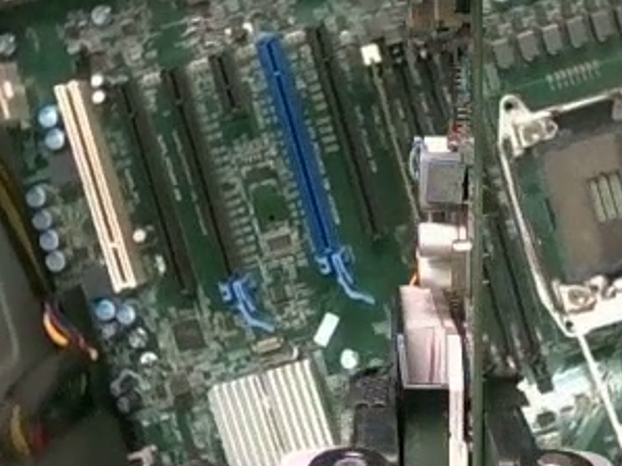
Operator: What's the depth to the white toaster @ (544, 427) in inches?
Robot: can't see any white toaster
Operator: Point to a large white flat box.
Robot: not in view
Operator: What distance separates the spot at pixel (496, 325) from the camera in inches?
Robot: 13.2
